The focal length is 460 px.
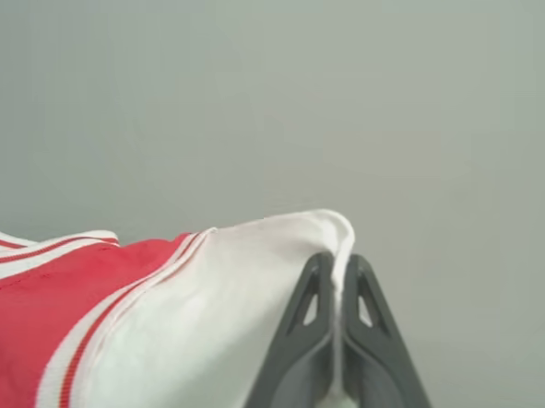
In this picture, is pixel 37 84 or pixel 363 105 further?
pixel 37 84

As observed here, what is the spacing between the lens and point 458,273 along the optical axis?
438 millimetres

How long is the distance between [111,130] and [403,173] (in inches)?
13.30

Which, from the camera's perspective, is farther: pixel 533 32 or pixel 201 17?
pixel 201 17

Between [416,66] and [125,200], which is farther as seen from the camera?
[125,200]

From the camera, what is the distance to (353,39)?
1.290 ft

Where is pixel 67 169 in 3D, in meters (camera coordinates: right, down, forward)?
(-0.256, -0.042, 0.602)

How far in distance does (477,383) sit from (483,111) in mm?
307

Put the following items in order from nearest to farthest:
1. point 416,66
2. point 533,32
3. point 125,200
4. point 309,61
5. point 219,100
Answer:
1. point 533,32
2. point 416,66
3. point 309,61
4. point 219,100
5. point 125,200

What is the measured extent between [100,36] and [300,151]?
24.5 cm

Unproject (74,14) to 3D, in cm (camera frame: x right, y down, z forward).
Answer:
(-20.7, -19.9, 50.5)

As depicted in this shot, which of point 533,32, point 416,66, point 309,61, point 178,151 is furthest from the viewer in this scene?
point 178,151

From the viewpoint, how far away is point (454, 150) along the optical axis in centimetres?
39.5

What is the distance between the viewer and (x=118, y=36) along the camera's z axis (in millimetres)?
493

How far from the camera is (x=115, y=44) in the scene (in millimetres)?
499

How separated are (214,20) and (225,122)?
97mm

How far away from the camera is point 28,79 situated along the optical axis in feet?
1.87

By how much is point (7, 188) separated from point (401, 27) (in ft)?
1.87

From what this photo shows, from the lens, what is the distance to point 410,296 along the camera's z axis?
1.544ft

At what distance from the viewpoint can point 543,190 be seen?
0.38 metres

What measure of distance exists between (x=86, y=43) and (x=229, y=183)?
21.3 cm

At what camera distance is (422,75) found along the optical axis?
0.38m

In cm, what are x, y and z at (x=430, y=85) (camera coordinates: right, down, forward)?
(13.5, -10.2, 38.1)
